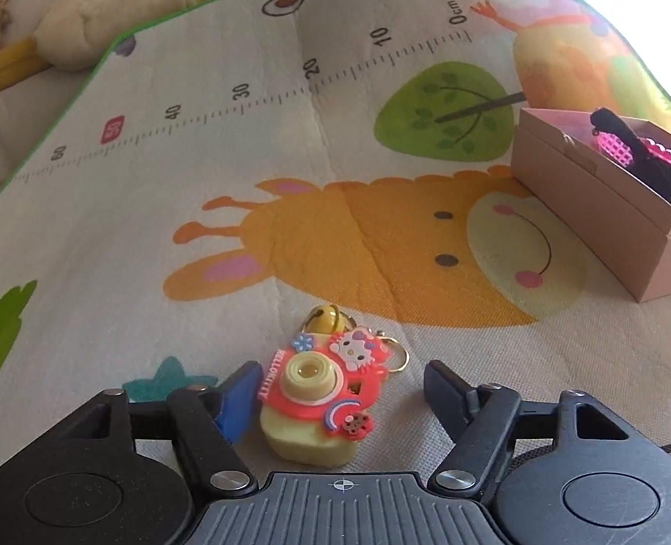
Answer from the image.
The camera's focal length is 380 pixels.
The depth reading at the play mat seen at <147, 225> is 0.287 m.
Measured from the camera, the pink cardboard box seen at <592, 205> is 0.228 m away.
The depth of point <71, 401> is 0.150 m.
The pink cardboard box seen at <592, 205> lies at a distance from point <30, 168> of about 0.702 m.
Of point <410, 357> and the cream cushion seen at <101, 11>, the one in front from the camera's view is point <410, 357>.
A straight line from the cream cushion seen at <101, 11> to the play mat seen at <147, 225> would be 0.713 m long.
